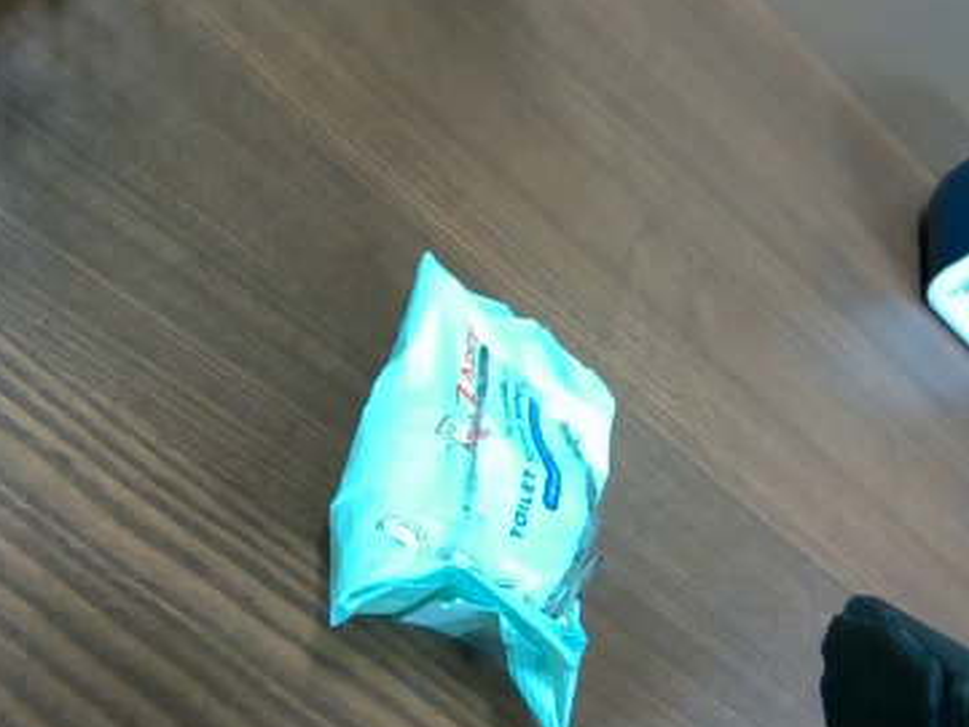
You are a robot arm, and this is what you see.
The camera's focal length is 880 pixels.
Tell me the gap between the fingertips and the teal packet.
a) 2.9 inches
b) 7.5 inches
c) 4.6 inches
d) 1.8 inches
c) 4.6 inches

